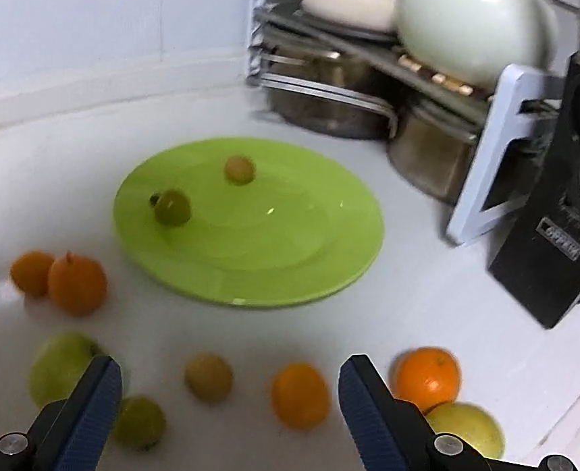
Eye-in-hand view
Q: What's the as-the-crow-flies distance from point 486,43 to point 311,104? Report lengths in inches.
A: 9.1 inches
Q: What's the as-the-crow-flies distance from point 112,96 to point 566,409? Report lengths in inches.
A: 23.6 inches
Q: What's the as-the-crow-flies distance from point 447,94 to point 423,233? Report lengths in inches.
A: 5.0 inches
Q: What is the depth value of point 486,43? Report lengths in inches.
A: 10.8 inches
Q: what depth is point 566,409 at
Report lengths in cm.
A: 23.6 centimeters
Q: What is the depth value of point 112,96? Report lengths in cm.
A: 49.9 centimeters
